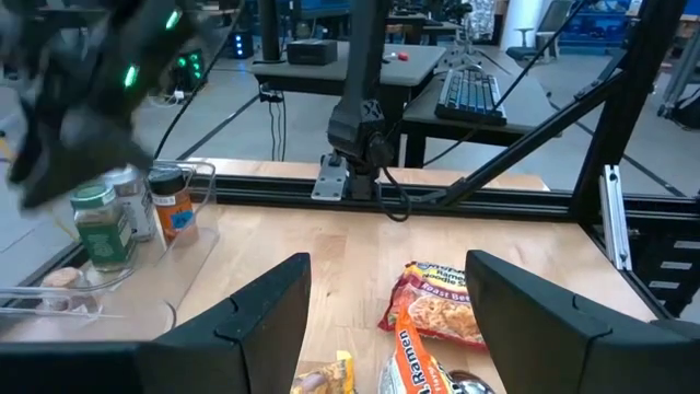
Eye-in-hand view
Looking from the bottom of the picture upward, is the Beef Flavor ramen packet near x=431, y=285 seen earlier than the black cap near x=166, y=175? -> Yes.
Someone facing the camera is told to glance toward the black cap near x=166, y=175. With 12 o'clock straight ahead, should they glance nearer 9 o'clock or 3 o'clock? -> 3 o'clock.
If the arm adds an item to the right end of the row formed by the black cap near x=166, y=175 and the Beef Flavor ramen packet near x=431, y=285, which one does it go next to, the black cap near x=166, y=175 or the Beef Flavor ramen packet near x=431, y=285? -> The Beef Flavor ramen packet.
